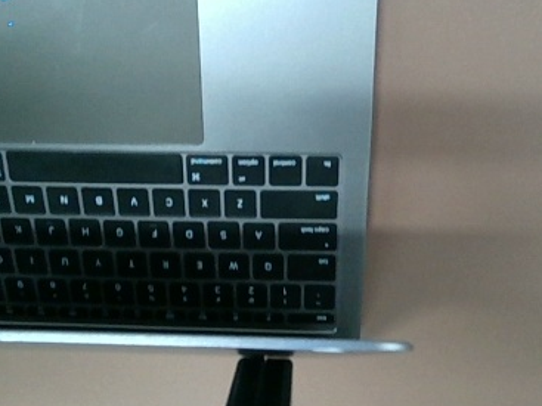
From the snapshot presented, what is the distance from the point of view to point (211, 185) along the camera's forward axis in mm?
302

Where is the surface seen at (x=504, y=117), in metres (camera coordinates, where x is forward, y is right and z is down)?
(0.285, 0.120, -0.044)

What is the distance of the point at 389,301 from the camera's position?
0.328 metres

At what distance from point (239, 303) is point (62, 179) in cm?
11.7

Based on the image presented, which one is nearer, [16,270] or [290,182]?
[290,182]

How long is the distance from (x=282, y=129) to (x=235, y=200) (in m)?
0.046

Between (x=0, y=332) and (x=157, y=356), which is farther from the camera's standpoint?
(x=157, y=356)

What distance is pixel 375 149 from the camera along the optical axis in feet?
0.973

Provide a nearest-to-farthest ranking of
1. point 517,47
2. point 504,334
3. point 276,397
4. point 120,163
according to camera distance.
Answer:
point 276,397
point 517,47
point 120,163
point 504,334

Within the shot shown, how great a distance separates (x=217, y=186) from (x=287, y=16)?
0.094 meters

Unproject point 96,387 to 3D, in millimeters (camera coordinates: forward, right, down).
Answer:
(369, -109, 116)

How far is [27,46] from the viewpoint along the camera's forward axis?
0.937 feet

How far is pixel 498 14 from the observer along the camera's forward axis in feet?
0.876

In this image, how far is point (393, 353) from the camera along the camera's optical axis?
34.1 cm

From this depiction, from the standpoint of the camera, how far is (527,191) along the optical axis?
0.976 ft

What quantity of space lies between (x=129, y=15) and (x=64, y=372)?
225 mm

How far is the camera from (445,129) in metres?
0.289

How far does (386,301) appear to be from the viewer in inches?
12.93

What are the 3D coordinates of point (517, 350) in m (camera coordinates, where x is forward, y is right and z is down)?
(0.333, 0.147, 0.088)

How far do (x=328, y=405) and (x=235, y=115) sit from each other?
0.191m

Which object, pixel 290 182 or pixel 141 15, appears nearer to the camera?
pixel 141 15

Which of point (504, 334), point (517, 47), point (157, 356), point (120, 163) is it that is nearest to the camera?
point (517, 47)

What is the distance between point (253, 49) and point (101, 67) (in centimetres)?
7.6
